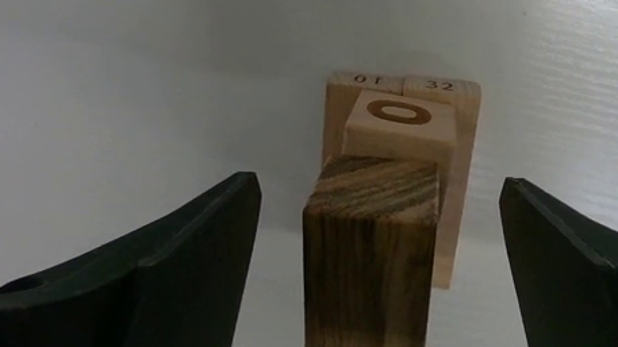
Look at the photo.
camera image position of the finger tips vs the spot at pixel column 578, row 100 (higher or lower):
lower
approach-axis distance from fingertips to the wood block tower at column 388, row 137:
0.6 cm
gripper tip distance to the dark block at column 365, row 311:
3.5 cm
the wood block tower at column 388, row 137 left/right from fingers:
0.4 cm to the right
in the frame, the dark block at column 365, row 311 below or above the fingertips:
below
